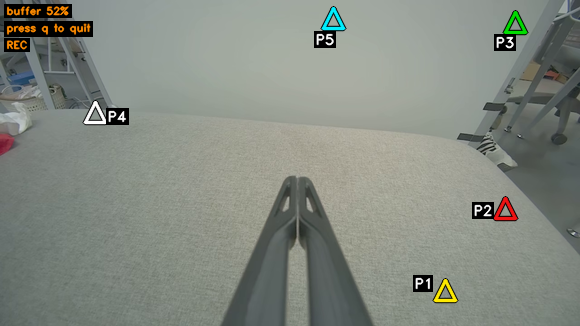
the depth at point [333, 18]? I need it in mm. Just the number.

494

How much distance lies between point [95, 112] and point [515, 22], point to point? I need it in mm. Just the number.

929

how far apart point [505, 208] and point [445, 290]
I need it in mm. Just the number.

186

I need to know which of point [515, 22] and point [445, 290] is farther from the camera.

point [515, 22]

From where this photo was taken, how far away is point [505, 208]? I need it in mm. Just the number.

297

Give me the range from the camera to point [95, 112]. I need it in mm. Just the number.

493

